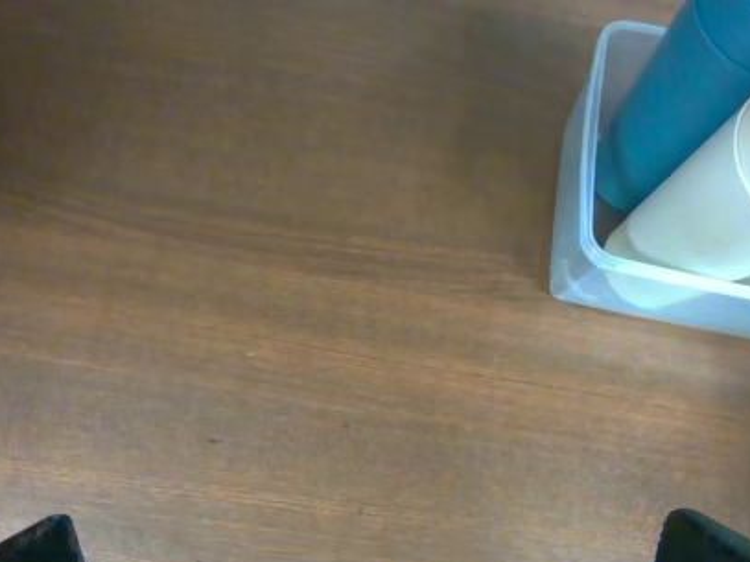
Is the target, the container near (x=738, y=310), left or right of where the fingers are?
right
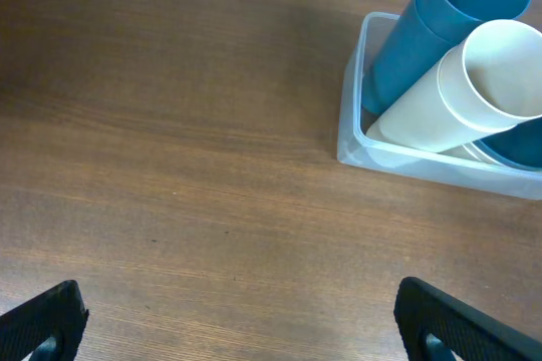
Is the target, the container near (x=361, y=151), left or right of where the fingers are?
right
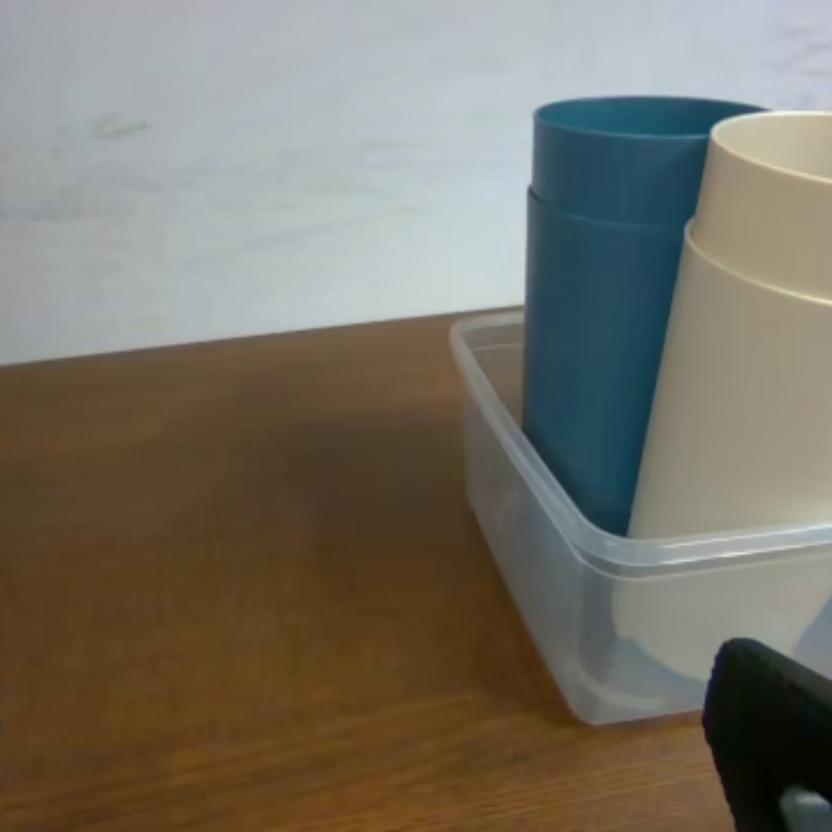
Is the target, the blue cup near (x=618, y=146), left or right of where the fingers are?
right
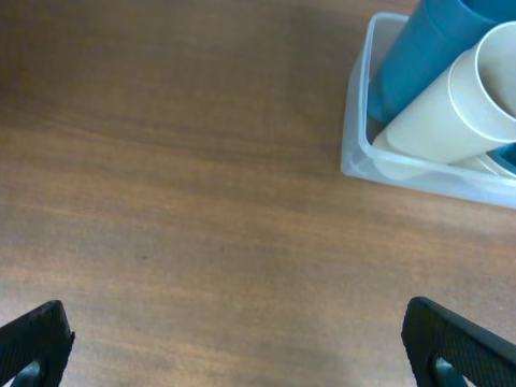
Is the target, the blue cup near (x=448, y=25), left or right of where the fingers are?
right
